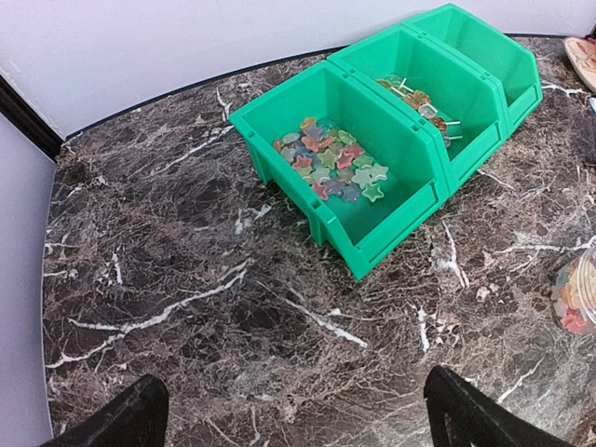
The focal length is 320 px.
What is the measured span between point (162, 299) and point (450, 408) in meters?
0.287

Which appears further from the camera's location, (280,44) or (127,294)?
(280,44)

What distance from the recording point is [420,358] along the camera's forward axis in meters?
0.250

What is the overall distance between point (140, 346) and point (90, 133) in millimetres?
340

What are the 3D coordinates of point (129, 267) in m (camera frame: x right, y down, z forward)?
(-0.176, 0.047, 0.320)

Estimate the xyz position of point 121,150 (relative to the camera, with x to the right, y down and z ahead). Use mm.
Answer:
(-233, -103, 393)

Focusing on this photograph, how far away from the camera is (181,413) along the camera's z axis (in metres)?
0.253

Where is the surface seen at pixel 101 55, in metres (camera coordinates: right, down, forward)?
(-0.269, -0.242, 0.358)

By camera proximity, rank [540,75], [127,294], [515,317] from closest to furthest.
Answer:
[515,317]
[127,294]
[540,75]

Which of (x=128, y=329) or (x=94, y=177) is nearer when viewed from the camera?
(x=128, y=329)

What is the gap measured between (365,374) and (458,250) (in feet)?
0.485

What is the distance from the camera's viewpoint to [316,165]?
0.329m

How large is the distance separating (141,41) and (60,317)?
0.377 metres

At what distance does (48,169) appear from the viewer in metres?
0.456

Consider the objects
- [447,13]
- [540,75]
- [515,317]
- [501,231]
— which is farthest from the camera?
[540,75]

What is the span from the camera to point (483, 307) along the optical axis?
25.8cm

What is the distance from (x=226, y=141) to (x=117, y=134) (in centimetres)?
18.1

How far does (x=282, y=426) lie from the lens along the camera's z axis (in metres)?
0.241

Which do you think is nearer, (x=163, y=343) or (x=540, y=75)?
(x=163, y=343)

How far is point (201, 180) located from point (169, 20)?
0.758ft

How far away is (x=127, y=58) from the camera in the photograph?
377mm

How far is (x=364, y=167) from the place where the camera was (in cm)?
32.5

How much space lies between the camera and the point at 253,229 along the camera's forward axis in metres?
0.320
